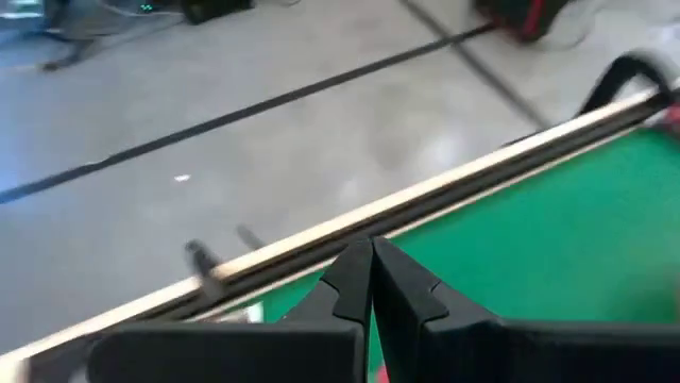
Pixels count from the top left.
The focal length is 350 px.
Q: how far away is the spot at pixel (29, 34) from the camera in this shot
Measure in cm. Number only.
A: 243
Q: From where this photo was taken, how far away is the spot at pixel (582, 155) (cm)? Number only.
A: 42
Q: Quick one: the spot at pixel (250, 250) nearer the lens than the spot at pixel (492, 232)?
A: No
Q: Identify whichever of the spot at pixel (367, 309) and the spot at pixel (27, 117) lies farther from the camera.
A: spot at pixel (27, 117)
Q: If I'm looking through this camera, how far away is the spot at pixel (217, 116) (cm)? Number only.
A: 180
